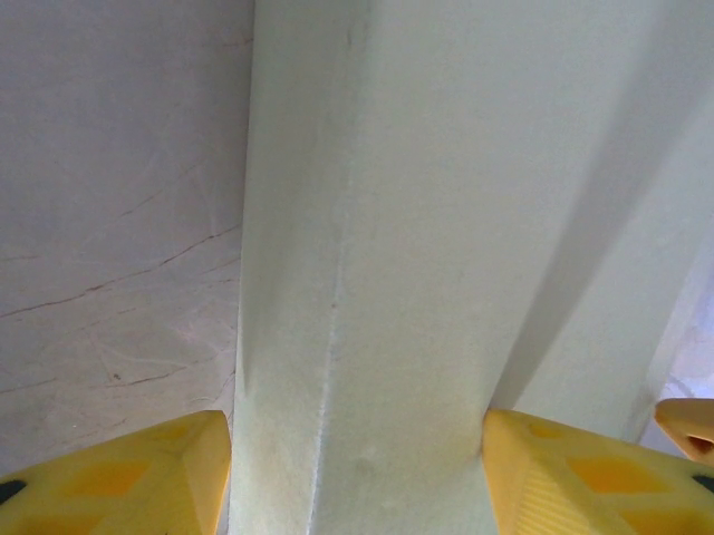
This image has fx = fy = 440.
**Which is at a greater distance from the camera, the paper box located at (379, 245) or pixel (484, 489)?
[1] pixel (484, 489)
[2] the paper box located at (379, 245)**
1

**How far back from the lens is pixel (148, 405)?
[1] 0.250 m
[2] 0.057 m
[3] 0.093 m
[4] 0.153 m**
3

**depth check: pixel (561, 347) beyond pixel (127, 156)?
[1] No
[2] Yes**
2

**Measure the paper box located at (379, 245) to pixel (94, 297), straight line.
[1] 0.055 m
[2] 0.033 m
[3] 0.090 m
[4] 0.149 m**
1

